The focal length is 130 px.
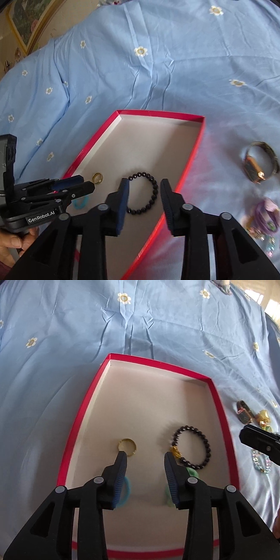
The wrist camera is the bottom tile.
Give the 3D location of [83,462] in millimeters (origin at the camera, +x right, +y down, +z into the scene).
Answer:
(-66, 49, 141)

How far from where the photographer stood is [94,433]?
0.16 meters

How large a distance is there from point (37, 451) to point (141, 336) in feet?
1.22

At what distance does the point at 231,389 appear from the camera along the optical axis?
0.872 feet

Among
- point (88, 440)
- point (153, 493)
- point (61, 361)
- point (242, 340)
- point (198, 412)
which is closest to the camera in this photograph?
point (153, 493)

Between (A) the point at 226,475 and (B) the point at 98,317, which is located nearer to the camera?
(A) the point at 226,475

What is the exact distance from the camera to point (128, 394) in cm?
20.7

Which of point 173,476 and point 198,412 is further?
point 198,412

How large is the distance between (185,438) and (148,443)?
54mm

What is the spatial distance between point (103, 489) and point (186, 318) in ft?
1.70

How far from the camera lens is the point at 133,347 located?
308mm

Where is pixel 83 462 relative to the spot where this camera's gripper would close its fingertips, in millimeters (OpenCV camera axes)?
(-71, 13, 10)

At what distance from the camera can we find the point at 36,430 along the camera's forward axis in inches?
5.32

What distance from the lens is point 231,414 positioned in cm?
23.0

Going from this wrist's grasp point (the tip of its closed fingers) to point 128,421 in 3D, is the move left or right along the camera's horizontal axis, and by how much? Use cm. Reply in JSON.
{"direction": "left", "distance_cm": 2.1}

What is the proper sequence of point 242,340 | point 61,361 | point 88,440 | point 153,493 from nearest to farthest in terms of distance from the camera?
1. point 153,493
2. point 88,440
3. point 61,361
4. point 242,340

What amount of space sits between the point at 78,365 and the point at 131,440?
0.20m

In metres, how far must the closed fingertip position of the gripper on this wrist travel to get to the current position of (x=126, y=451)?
0.04

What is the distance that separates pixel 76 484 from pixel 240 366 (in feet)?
1.92

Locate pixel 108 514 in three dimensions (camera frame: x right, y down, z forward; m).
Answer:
(-0.035, 0.101, 0.113)

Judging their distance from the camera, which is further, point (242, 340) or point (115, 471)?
point (242, 340)

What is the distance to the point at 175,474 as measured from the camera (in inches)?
3.31

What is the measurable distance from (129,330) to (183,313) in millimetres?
209

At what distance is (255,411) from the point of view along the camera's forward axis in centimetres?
24.9

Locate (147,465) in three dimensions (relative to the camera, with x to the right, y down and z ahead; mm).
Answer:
(9, 55, 153)

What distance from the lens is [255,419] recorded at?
0.24m

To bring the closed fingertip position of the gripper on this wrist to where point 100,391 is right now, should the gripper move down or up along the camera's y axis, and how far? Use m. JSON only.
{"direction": "up", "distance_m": 0.081}
